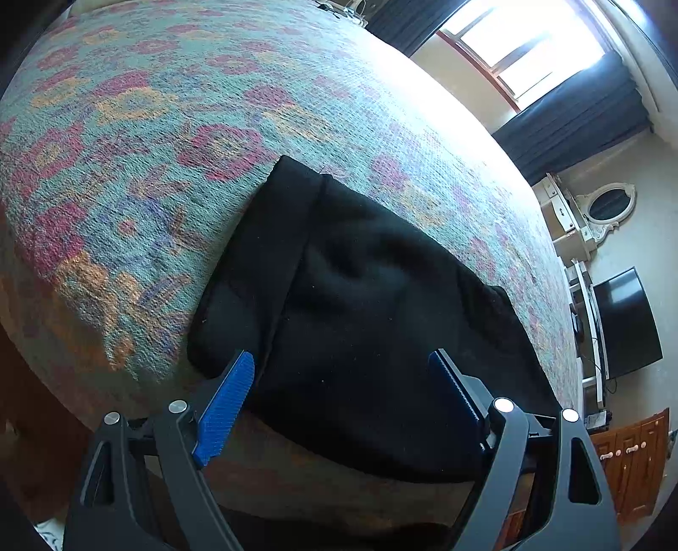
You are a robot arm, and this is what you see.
Q: Which lies at a shorter distance from the camera: the spot at pixel x=252, y=103 or the spot at pixel x=521, y=146? Tell me briefly.
A: The spot at pixel x=252, y=103, it seems.
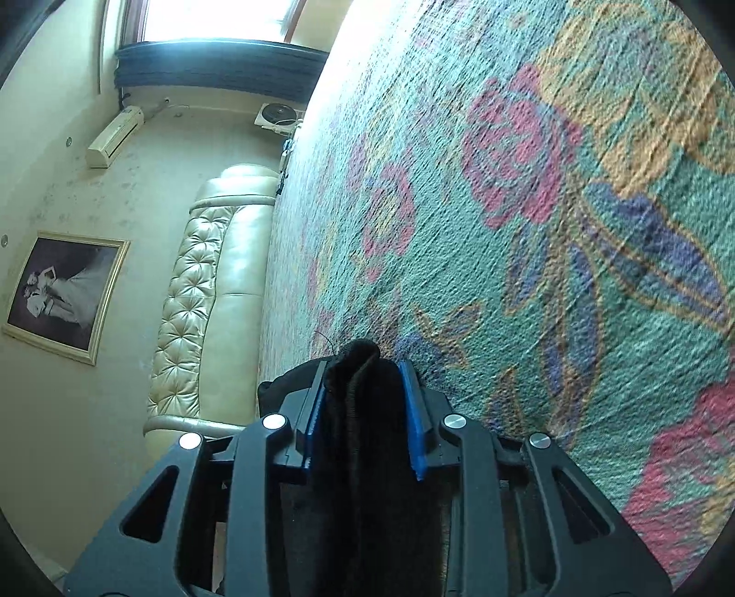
Q: Which lies at a shorter distance from the camera: the spot at pixel x=460, y=216 or the spot at pixel x=210, y=419? Tell me briefly.
A: The spot at pixel x=460, y=216, it seems.
